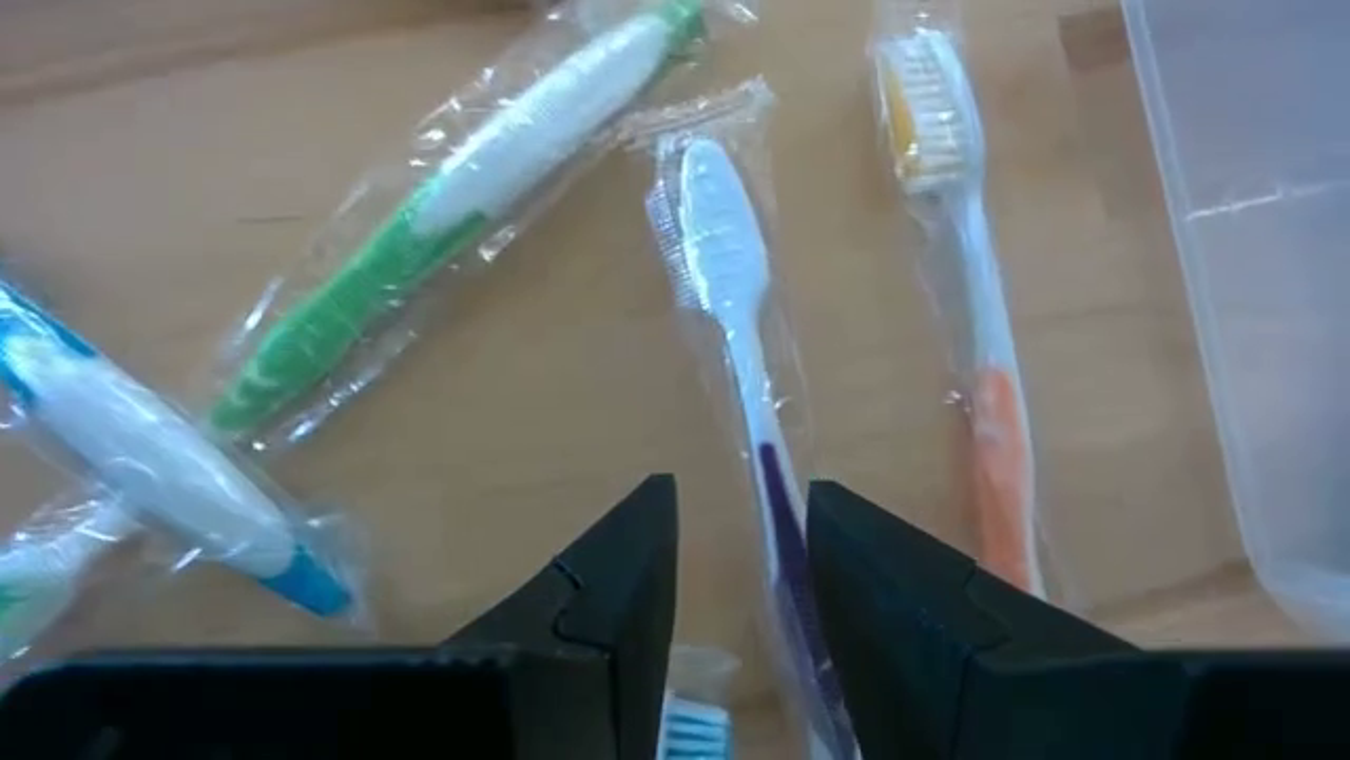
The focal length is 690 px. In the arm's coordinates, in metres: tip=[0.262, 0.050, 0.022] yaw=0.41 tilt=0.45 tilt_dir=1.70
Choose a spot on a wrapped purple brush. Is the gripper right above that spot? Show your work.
Wrapped purple brush: at (737, 362)
Going straight down, the gripper lands at: (710, 490)
Error right in the image ~ 0.004 m
Error up in the image ~ 0.025 m
Image right, in the arm's axes = (cos(yaw), sin(yaw)) = (cos(0.41), sin(0.41)) = (0.917, 0.399)
Image up, in the arm's axes = (-sin(yaw), cos(yaw)) = (-0.399, 0.917)
Move = error right * image right + error up * image up = 0.004 * (0.917, 0.399) + 0.025 * (-0.399, 0.917) = (-0.006, 0.025) m
New position = tip + move = (0.262, 0.050) + (-0.006, 0.025) = (0.256, 0.075) m
Distance to move = sqrt((-0.006)**2 + 0.025**2) = 0.026 m
Lined up (within 0.02 m)? 0.026 >= 0.02, so no
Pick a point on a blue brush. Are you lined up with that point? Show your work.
Blue brush: at (146, 457)
Going straight down, the gripper lands at: (710, 490)
Error right in the image ~ -0.109 m
Error up in the image ~ 0.008 m
Image right, in the arm's axes = (cos(yaw), sin(yaw)) = (cos(0.41), sin(0.41)) = (0.917, 0.399)
Image up, in the arm's axes = (-sin(yaw), cos(yaw)) = (-0.399, 0.917)
Move = error right * image right + error up * image up = -0.109 * (0.917, 0.399) + 0.008 * (-0.399, 0.917) = (-0.103, -0.036) m
New position = tip + move = (0.262, 0.050) + (-0.103, -0.036) = (0.159, 0.014) m
Distance to move = sqrt((-0.103)**2 + (-0.036)**2) = 0.109 m
Lined up (within 0.02 m)? 0.109 >= 0.02, so no
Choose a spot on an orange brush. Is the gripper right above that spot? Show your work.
Orange brush: at (971, 296)
Going straight down, the gripper lands at: (710, 490)
Error right in the image ~ 0.056 m
Error up in the image ~ 0.040 m
Image right, in the arm's axes = (cos(yaw), sin(yaw)) = (cos(0.41), sin(0.41)) = (0.917, 0.399)
Image up, in the arm's axes = (-sin(yaw), cos(yaw)) = (-0.399, 0.917)
Move = error right * image right + error up * image up = 0.056 * (0.917, 0.399) + 0.040 * (-0.399, 0.917) = (0.035, 0.059) m
New position = tip + move = (0.262, 0.050) + (0.035, 0.059) = (0.297, 0.109) m
Distance to move = sqrt(0.035**2 + 0.059**2) = 0.069 m
Lined up (within 0.02 m)? 0.069 >= 0.02, so no
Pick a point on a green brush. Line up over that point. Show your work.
Green brush: at (456, 201)
Going straight down, the gripper lands at: (710, 490)
Error right in the image ~ -0.051 m
Error up in the image ~ 0.056 m
Image right, in the arm's axes = (cos(yaw), sin(yaw)) = (cos(0.41), sin(0.41)) = (0.917, 0.399)
Image up, in the arm's axes = (-sin(yaw), cos(yaw)) = (-0.399, 0.917)
Move = error right * image right + error up * image up = -0.051 * (0.917, 0.399) + 0.056 * (-0.399, 0.917) = (-0.069, 0.031) m
New position = tip + move = (0.262, 0.050) + (-0.069, 0.031) = (0.193, 0.081) m
Distance to move = sqrt((-0.069)**2 + 0.031**2) = 0.076 m
Lined up before moving (within 0.02 m)? 0.076 >= 0.02, so no
